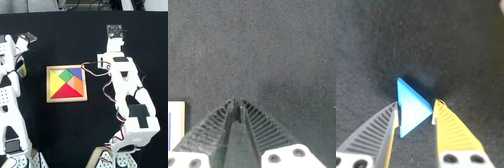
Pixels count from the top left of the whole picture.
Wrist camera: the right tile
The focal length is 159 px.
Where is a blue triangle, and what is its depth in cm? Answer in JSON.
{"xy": [410, 109], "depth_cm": 11.3}
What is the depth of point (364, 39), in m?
0.099
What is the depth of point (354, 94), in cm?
11.7
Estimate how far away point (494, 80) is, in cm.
11.0
